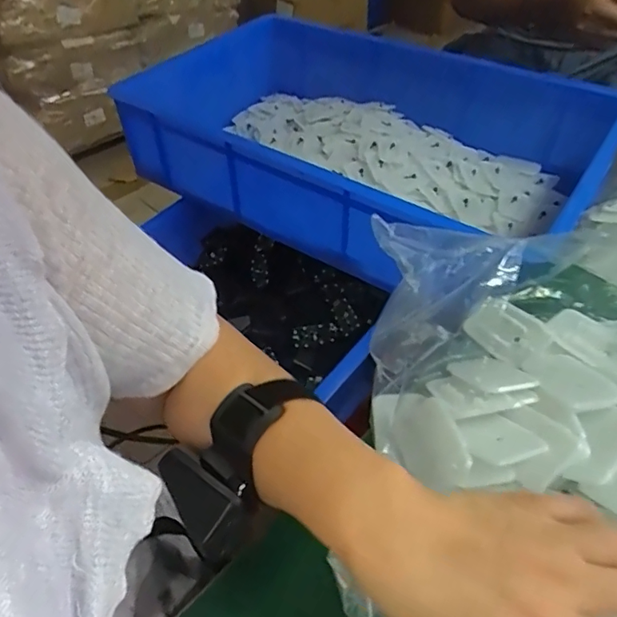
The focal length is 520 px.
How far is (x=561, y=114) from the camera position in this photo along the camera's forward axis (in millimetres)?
630

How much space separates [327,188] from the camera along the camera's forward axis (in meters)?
0.59

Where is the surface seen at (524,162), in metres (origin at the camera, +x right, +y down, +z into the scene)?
(0.305, -0.206, 0.738)

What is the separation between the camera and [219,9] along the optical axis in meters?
1.65

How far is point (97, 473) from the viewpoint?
0.622ft

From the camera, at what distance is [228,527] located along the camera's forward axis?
0.26m

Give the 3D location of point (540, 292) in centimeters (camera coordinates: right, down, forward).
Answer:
(19.4, -1.3, 43.7)

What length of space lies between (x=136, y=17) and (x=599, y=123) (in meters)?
1.42

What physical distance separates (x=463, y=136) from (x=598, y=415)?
516mm

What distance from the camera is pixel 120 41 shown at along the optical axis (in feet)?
5.15

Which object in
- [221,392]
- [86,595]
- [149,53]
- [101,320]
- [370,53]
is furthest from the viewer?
[149,53]

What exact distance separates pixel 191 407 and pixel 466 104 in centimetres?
54.9

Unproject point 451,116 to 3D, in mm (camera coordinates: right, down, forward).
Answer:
(194, -262, 712)

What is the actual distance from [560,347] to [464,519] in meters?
0.21

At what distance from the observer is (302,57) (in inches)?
33.45

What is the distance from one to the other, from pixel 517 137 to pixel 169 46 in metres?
1.31

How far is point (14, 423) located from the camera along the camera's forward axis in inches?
6.50

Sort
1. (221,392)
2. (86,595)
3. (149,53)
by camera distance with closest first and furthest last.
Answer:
(86,595)
(221,392)
(149,53)

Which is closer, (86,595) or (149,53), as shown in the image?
(86,595)

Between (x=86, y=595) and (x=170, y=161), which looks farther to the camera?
(x=170, y=161)

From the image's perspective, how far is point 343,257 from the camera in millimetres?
646

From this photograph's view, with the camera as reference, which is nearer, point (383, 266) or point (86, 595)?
point (86, 595)

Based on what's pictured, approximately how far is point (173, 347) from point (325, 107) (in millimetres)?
681
